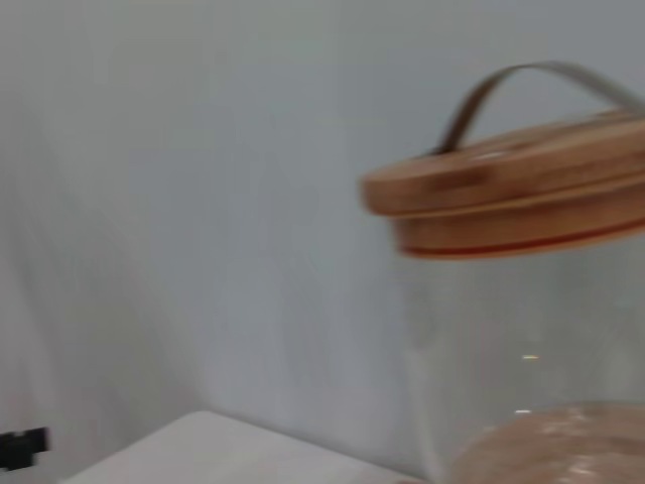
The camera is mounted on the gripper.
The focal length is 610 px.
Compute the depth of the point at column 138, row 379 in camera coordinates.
96.5 cm
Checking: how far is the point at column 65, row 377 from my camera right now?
117.9 cm
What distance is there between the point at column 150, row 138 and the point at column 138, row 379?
41.4 cm
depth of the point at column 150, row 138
74.7 cm
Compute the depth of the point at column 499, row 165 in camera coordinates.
19.4 cm
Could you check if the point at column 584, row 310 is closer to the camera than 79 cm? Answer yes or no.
yes
